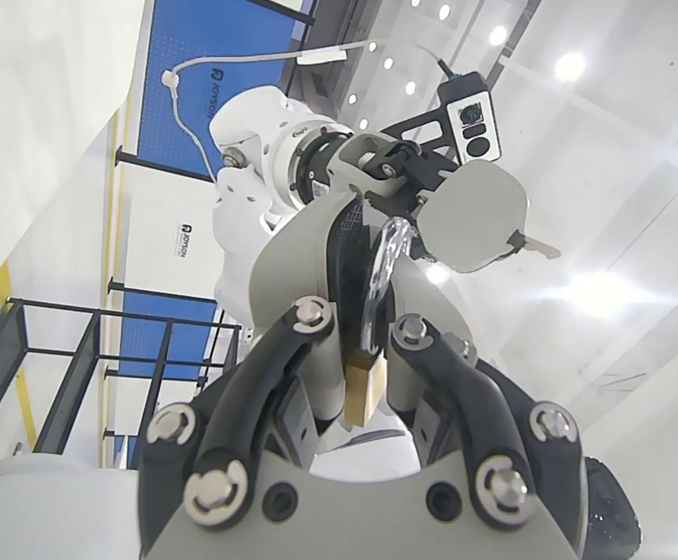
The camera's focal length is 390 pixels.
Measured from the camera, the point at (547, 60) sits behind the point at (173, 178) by 230 centimetres.
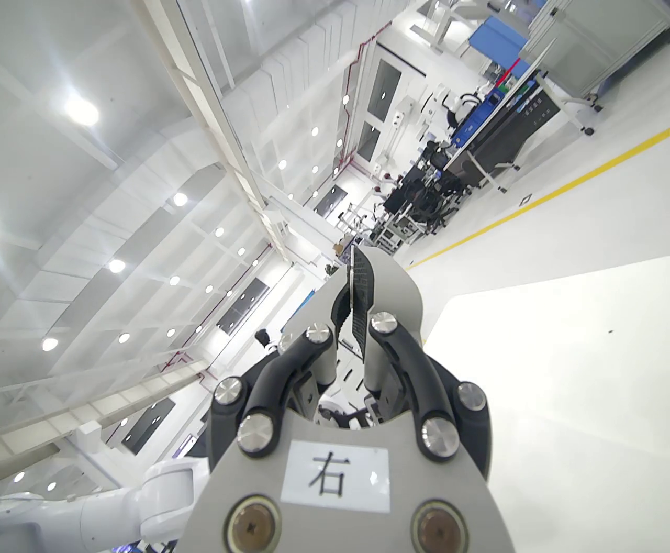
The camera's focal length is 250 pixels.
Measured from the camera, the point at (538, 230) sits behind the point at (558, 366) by 167 centimetres.
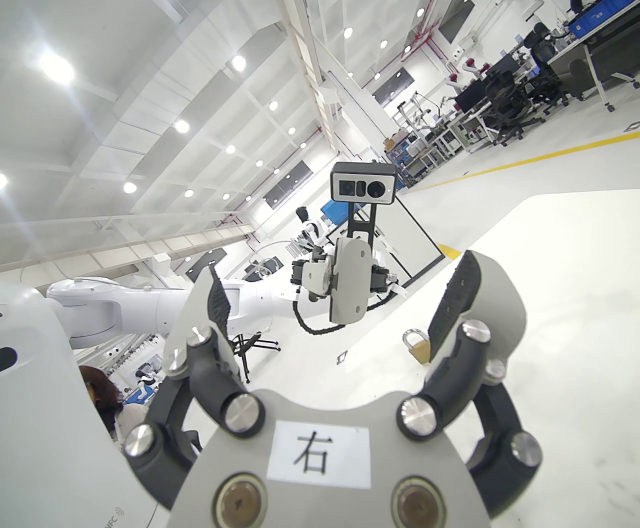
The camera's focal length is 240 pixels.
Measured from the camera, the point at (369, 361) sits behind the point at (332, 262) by 29 centimetres.
